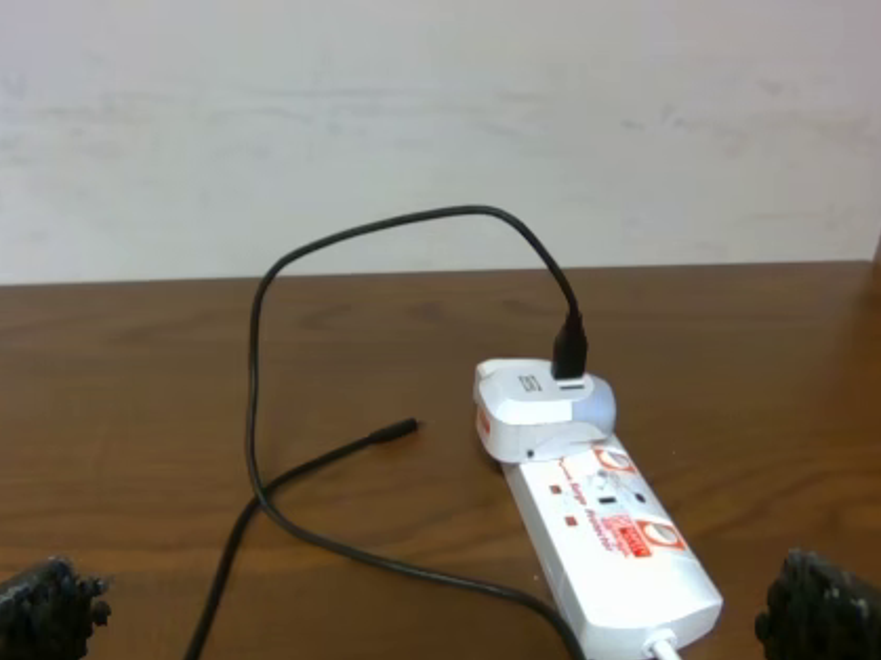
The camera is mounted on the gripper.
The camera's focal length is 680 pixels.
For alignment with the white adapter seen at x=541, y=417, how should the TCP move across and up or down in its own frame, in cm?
Right 6.3 cm, down 9.1 cm
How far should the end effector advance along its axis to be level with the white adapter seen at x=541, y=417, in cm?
About 23.3 cm
